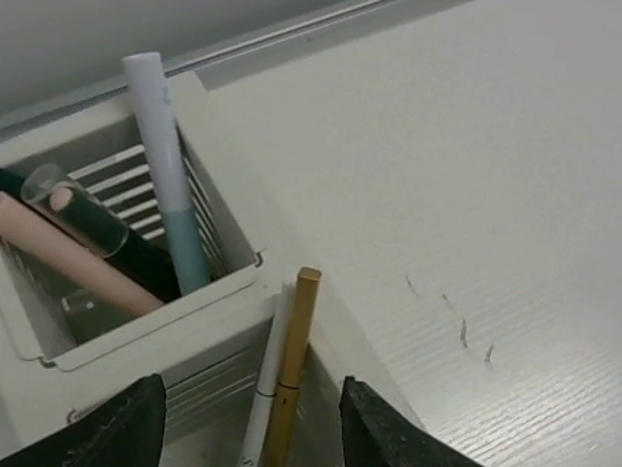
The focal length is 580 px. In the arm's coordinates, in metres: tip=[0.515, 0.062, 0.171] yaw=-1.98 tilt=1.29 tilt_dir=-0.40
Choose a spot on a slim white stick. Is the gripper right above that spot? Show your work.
Slim white stick: at (251, 448)
Spot straight below the gripper: (264, 436)
Error right in the picture ≈ -0.005 m
Error up in the picture ≈ -0.003 m
Picture right, in the arm's axes = (cos(yaw), sin(yaw)) = (cos(-1.98), sin(-1.98)) = (-0.398, -0.917)
Picture up, in the arm's axes = (-sin(yaw), cos(yaw)) = (0.917, -0.398)
Move = error right * picture right + error up * picture up = -0.005 * (-0.398, -0.917) + (-0.003) * (0.917, -0.398) = (-0.001, 0.006) m
Goal = tip + move = (0.515, 0.062) + (-0.001, 0.006) = (0.514, 0.068) m
Length of the move = sqrt((-0.001)^2 + 0.006^2) = 0.006 m
Lined up (within 0.02 m)? 0.006 < 0.02, so yes
